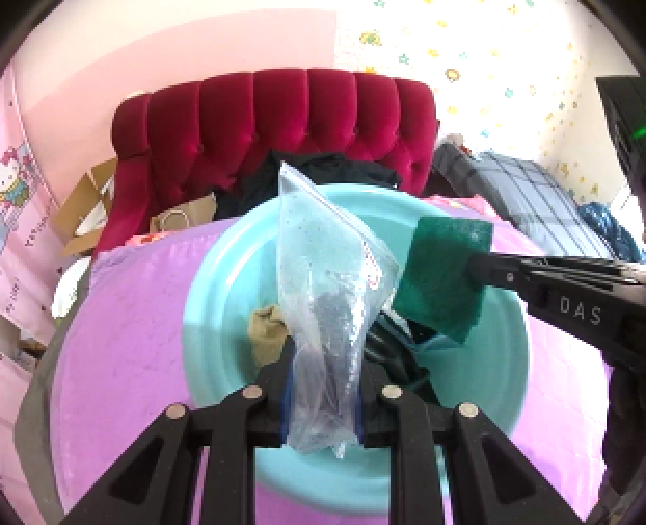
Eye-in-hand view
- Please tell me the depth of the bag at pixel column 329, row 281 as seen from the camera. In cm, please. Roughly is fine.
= 10
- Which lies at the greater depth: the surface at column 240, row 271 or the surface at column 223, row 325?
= surface at column 240, row 271
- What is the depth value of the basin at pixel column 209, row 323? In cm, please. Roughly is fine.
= 16
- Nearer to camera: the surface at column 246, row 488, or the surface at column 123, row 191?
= surface at column 246, row 488
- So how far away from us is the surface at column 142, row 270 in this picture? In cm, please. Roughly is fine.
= 26
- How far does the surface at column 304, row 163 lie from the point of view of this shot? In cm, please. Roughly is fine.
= 66
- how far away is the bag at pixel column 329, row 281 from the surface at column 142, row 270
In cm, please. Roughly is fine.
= 28
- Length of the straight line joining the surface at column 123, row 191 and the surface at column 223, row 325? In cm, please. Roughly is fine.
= 82
